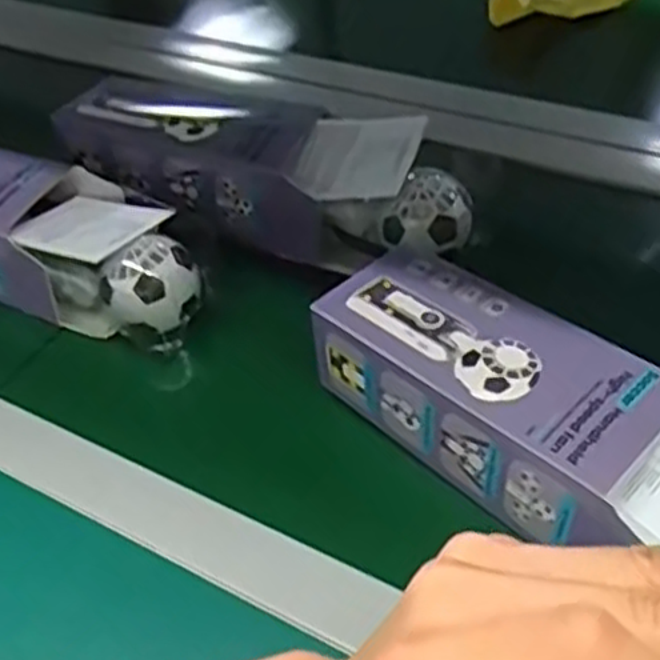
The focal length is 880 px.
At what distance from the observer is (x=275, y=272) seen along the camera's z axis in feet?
1.994

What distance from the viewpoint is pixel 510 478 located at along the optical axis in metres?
0.427

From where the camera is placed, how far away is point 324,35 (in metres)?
1.206

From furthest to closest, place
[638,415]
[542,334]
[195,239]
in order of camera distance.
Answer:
[195,239], [542,334], [638,415]

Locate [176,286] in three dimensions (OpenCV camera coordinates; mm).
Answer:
(-97, -28, 568)

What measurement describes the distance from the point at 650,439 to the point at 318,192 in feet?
0.916

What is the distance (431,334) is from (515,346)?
0.147 ft

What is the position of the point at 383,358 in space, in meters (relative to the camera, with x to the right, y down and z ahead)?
(0.029, 0.015, 0.471)

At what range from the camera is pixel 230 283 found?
0.588 m

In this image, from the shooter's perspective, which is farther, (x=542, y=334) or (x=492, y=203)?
(x=492, y=203)

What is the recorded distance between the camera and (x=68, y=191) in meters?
0.631

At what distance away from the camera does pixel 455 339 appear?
0.462 metres

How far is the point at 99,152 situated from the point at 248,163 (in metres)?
0.133

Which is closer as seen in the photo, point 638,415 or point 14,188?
point 638,415

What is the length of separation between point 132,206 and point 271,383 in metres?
0.157

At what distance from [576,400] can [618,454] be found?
0.033m

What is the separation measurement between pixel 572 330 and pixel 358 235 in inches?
7.38

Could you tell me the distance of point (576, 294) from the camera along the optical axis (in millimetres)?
640

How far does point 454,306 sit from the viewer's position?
480 millimetres

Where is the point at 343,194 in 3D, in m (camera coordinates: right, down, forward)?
(0.009, -0.089, 0.588)

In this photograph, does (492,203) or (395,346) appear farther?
(492,203)

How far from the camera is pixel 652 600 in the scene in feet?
0.610

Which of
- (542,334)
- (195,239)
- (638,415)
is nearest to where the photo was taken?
(638,415)
